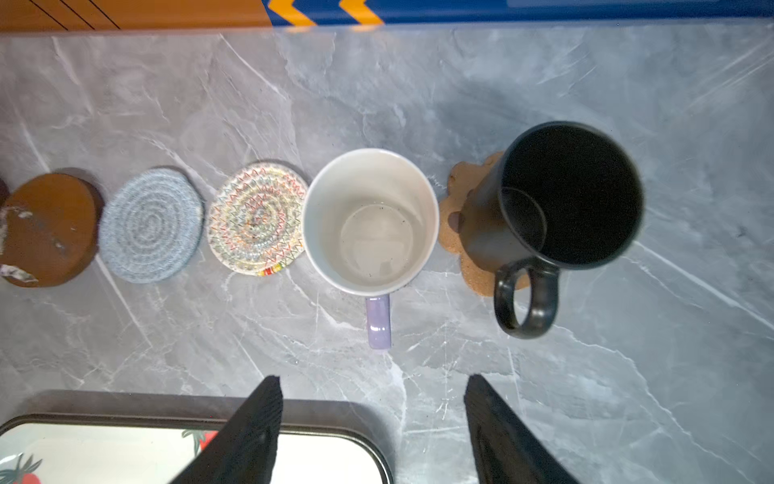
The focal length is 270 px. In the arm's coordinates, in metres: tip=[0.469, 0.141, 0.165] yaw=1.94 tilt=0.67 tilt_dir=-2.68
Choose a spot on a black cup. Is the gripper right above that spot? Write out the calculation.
Black cup: at (552, 214)
Spot straight below the gripper: (384, 346)
Offset right in the image ≈ 0.142 m
Offset up in the image ≈ 0.091 m
Image right, in the arm's axes = (cos(yaw), sin(yaw)) = (cos(1.94), sin(1.94)) = (-0.361, 0.933)
Image up, in the arm's axes = (-sin(yaw), cos(yaw)) = (-0.933, -0.361)
Move = offset right * image right + offset up * image up = 0.142 * (-0.361, 0.933) + 0.091 * (-0.933, -0.361) = (-0.136, 0.100) m
Goal = tip + move = (0.469, 0.141) + (-0.136, 0.100) = (0.333, 0.241) m
Distance to move = sqrt((-0.136)^2 + 0.100^2) = 0.169 m
Lined up (within 0.02 m)? 0.169 >= 0.02, so no
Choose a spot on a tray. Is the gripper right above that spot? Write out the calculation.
Tray: at (84, 449)
Spot straight below the gripper: (384, 346)
Offset right in the image ≈ -0.265 m
Offset up in the image ≈ -0.093 m
Image right, in the arm's axes = (cos(yaw), sin(yaw)) = (cos(1.94), sin(1.94)) = (-0.361, 0.933)
Image up, in the arm's axes = (-sin(yaw), cos(yaw)) = (-0.933, -0.361)
Move = offset right * image right + offset up * image up = -0.265 * (-0.361, 0.933) + (-0.093) * (-0.933, -0.361) = (0.182, -0.214) m
Goal = tip + move = (0.469, 0.141) + (0.182, -0.214) = (0.651, -0.073) m
Distance to move = sqrt(0.182^2 + (-0.214)^2) = 0.281 m
Lined up (within 0.02 m)? 0.281 >= 0.02, so no
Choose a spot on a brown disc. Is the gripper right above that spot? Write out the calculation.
Brown disc: at (60, 237)
Spot straight below the gripper: (384, 346)
Offset right in the image ≈ -0.320 m
Offset up in the image ≈ 0.083 m
Image right, in the arm's axes = (cos(yaw), sin(yaw)) = (cos(1.94), sin(1.94)) = (-0.361, 0.933)
Image up, in the arm's axes = (-sin(yaw), cos(yaw)) = (-0.933, -0.361)
Move = offset right * image right + offset up * image up = -0.320 * (-0.361, 0.933) + 0.083 * (-0.933, -0.361) = (0.038, -0.329) m
Goal = tip + move = (0.469, 0.141) + (0.038, -0.329) = (0.507, -0.188) m
Distance to move = sqrt(0.038^2 + (-0.329)^2) = 0.331 m
Lined up (within 0.02 m)? 0.331 >= 0.02, so no
